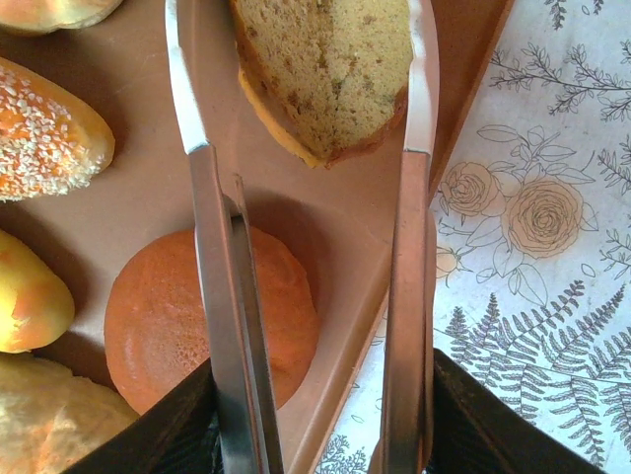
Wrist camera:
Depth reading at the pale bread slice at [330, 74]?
Looks like 12.5 cm.
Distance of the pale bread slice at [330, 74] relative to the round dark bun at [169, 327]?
approx 10.7 cm
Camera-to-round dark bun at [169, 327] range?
Approximately 14.3 cm.
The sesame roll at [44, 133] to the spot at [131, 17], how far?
7.3 cm or so.
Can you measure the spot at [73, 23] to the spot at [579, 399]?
~30.7 cm
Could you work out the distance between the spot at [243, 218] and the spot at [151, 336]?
Around 7.6 cm, point to point.
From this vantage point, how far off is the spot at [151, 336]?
I'd estimate 14.4 cm.
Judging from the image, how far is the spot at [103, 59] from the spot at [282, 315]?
~14.9 cm
